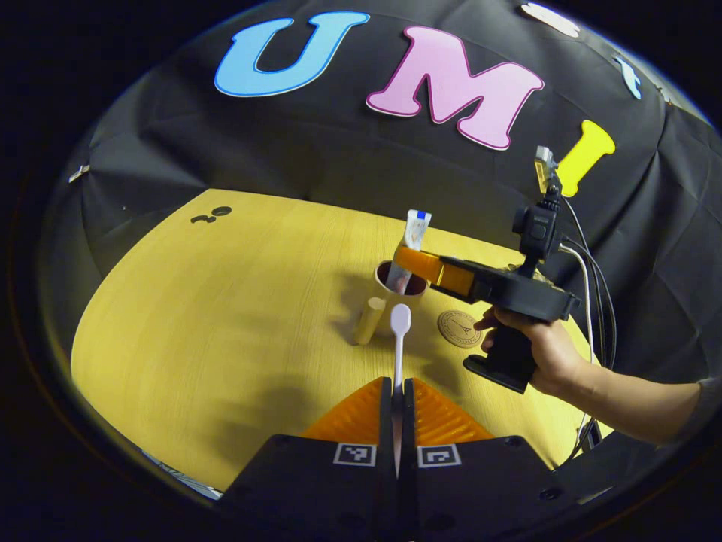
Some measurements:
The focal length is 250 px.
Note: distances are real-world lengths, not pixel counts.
> What's the straight distance from the spot at (322, 345) over to the spot at (460, 159)? Round it. Answer in a sentence.
They're about 55 cm apart.
> In this picture, how far from the camera is the spot at (418, 131)? Round it. Answer in a sentence.
It's roughly 45 cm from the lens.
> What's the depth of the spot at (467, 149) in this frame? Round it. Tell me briefly.
47 cm, roughly.
> Tell me the distance between the camera and the spot at (368, 433). Round it. Tell me briefly.
Estimated at 8 cm.
> How far off is the spot at (460, 159) from whoever took this picture? Round it. Tell me briefly.
50 cm, roughly.
> The spot at (356, 96): more than 100 cm from the lens or not? (yes/no)
No.
> Is the spot at (593, 182) out past 30 cm from the camera? (yes/no)
Yes.
> camera to the spot at (322, 345) distance pls
Round it. Tell me briefly.
About 32 cm.
